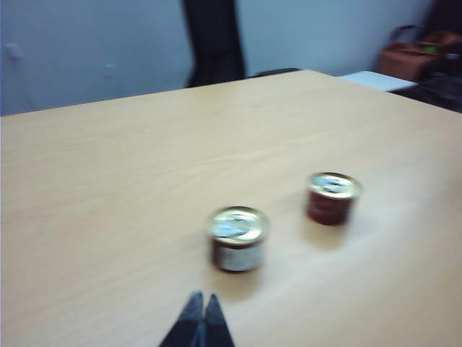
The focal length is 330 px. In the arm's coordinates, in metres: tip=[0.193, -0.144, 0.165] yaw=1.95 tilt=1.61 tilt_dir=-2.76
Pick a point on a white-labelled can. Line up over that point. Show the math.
White-labelled can: pixel (238, 238)
Spot straight below the gripper: below the picture
Error right in the picture ≈ 0.007 m
Error up in the picture ≈ 0.167 m
Picture right, in the arm's axes = (cos(yaw), sin(yaw)) = (cos(1.95), sin(1.95)) = (-0.370, 0.929)
Picture up, in the arm's axes = (-sin(yaw), cos(yaw)) = (-0.929, -0.370)
Move = error right × picture right + error up × picture up = 0.007 × (-0.370, 0.929) + 0.167 × (-0.929, -0.370) = (-0.158, -0.055) m
New position = tip + move = (0.193, -0.144) + (-0.158, -0.055) = (0.035, -0.199) m
Length of the move = √((-0.158)² + (-0.055)²) = 0.167 m
Lined up before the move (within 0.02 m)? 0.167 ≥ 0.02, so no
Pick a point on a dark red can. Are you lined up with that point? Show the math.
Dark red can: pixel (332, 197)
Spot straight below the gripper: below the picture
Error right in the picture ≈ 0.107 m
Error up in the picture ≈ 0.237 m
Picture right, in the arm's axes = (cos(yaw), sin(yaw)) = (cos(1.95), sin(1.95)) = (-0.370, 0.929)
Picture up, in the arm's axes = (-sin(yaw), cos(yaw)) = (-0.929, -0.370)
Move = error right × picture right + error up × picture up = 0.107 × (-0.370, 0.929) + 0.237 × (-0.929, -0.370) = (-0.260, 0.012) m
New position = tip + move = (0.193, -0.144) + (-0.260, 0.012) = (-0.067, -0.132) m
Length of the move = √((-0.260)² + 0.012²) = 0.260 m
Lined up (within 0.02 m)? 0.260 ≥ 0.02, so no
